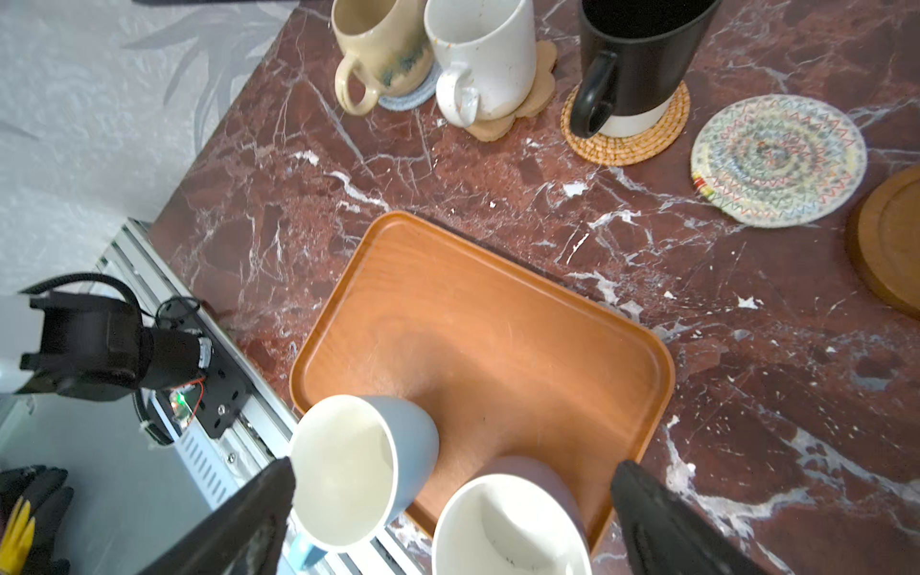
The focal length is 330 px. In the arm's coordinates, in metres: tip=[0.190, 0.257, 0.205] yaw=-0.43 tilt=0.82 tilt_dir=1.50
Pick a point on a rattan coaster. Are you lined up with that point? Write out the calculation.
Rattan coaster: at (605, 150)
Spot straight below the gripper: (525, 421)
Error right in the image: about 0.088 m
Error up in the image: about 0.222 m
Image right, in the arm's axes = (cos(yaw), sin(yaw)) = (cos(-0.43), sin(-0.43)) = (0.909, -0.417)
Image up, in the arm's axes = (-sin(yaw), cos(yaw)) = (0.417, 0.909)
Move = error right * image right + error up * image up = 0.088 * (0.909, -0.417) + 0.222 * (0.417, 0.909) = (0.173, 0.165) m
Goal = tip + move = (0.190, 0.257) + (0.173, 0.165) = (0.363, 0.422) m
Distance to move = sqrt(0.173^2 + 0.165^2) = 0.239 m
Lined up (within 0.02 m)? 0.239 >= 0.02, so no
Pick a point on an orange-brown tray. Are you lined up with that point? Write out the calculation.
Orange-brown tray: at (534, 376)
Spot straight below the gripper: (525, 421)
Error right in the image: about 0.010 m
Error up in the image: about 0.034 m
Image right, in the arm's axes = (cos(yaw), sin(yaw)) = (cos(-0.43), sin(-0.43)) = (0.909, -0.417)
Image up, in the arm's axes = (-sin(yaw), cos(yaw)) = (0.417, 0.909)
Move = error right * image right + error up * image up = 0.010 * (0.909, -0.417) + 0.034 * (0.417, 0.909) = (0.023, 0.027) m
Goal = tip + move = (0.190, 0.257) + (0.023, 0.027) = (0.213, 0.284) m
Distance to move = sqrt(0.023^2 + 0.027^2) = 0.035 m
Lined up (within 0.02 m)? 0.035 >= 0.02, so no
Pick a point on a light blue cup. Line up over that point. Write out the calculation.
Light blue cup: at (362, 442)
Spot straight below the gripper: (525, 421)
Error right in the image: about -0.131 m
Error up in the image: about -0.015 m
Image right, in the arm's axes = (cos(yaw), sin(yaw)) = (cos(-0.43), sin(-0.43)) = (0.909, -0.417)
Image up, in the arm's axes = (-sin(yaw), cos(yaw)) = (0.417, 0.909)
Move = error right * image right + error up * image up = -0.131 * (0.909, -0.417) + (-0.015) * (0.417, 0.909) = (-0.125, 0.041) m
Goal = tip + move = (0.190, 0.257) + (-0.125, 0.041) = (0.065, 0.298) m
Distance to move = sqrt((-0.125)^2 + 0.041^2) = 0.132 m
Lined up before the move (within 0.02 m)? 0.132 >= 0.02, so no
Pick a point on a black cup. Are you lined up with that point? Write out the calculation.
Black cup: at (643, 78)
Spot straight below the gripper: (525, 421)
Error right in the image: about 0.106 m
Error up in the image: about 0.220 m
Image right, in the arm's axes = (cos(yaw), sin(yaw)) = (cos(-0.43), sin(-0.43)) = (0.909, -0.417)
Image up, in the arm's axes = (-sin(yaw), cos(yaw)) = (0.417, 0.909)
Move = error right * image right + error up * image up = 0.106 * (0.909, -0.417) + 0.220 * (0.417, 0.909) = (0.188, 0.156) m
Goal = tip + move = (0.190, 0.257) + (0.188, 0.156) = (0.378, 0.413) m
Distance to move = sqrt(0.188^2 + 0.156^2) = 0.244 m
Lined up (within 0.02 m)? 0.244 >= 0.02, so no
